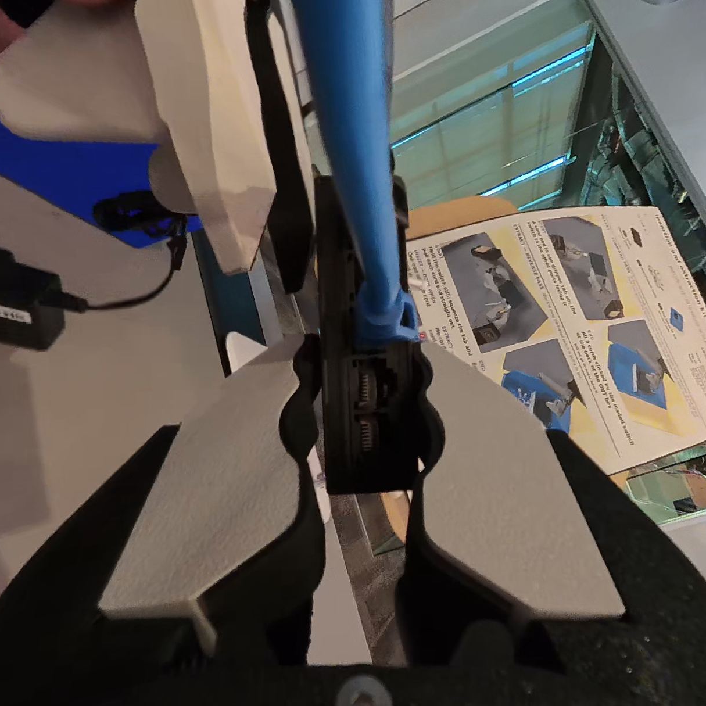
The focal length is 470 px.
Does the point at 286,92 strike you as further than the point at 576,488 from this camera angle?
Yes

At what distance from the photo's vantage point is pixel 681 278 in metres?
0.55

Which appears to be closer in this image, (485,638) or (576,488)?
(485,638)

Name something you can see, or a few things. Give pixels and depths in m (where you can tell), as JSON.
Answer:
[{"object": "switch", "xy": [367, 418], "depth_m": 0.115}, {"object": "blue ethernet cord", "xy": [340, 65]}]

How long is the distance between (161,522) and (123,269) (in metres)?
0.37

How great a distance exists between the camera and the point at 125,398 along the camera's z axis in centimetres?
33.8

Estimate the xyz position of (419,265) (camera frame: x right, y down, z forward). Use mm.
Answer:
(69, -87, 490)

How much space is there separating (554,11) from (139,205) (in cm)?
399.7

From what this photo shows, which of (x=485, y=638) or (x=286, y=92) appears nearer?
(x=485, y=638)

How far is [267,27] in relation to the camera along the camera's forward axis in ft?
0.50

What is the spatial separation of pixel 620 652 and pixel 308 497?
0.155 feet

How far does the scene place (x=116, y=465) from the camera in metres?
0.31

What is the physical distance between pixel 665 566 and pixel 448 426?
0.04 m

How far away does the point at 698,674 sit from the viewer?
0.170 feet

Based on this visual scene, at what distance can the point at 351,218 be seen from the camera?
0.07 metres

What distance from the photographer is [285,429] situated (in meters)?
0.09

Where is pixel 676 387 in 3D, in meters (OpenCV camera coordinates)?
(0.336, 0.039, 0.476)

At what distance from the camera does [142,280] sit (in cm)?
41.4
